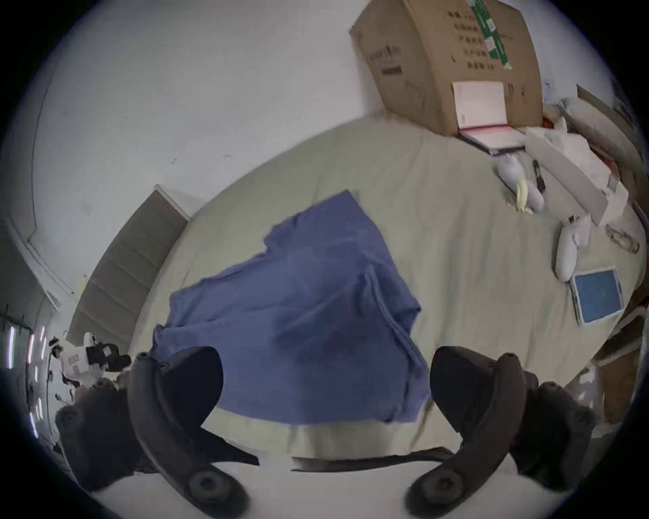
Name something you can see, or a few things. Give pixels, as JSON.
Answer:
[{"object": "tablet", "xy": [597, 295]}]

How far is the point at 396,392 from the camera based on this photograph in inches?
6.29

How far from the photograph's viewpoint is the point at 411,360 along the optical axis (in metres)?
0.17

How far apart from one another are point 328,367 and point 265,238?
31.8 centimetres

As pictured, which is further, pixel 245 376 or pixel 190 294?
pixel 190 294

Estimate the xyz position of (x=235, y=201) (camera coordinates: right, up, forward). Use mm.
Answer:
(-397, 260, 773)

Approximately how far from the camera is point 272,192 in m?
0.61

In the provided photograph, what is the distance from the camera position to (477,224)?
23.0 centimetres

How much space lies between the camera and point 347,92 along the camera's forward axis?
741 millimetres

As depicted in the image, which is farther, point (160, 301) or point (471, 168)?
point (160, 301)

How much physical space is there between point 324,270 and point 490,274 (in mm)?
243

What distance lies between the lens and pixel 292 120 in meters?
0.84

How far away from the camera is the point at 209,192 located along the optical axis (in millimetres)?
1108

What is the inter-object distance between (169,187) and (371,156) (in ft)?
4.48

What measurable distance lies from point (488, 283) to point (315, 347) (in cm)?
23.7

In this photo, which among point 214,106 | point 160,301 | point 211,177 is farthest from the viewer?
point 211,177

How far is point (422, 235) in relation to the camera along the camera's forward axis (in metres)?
0.27

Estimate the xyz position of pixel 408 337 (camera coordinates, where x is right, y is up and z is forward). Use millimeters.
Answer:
(94, -86, 191)
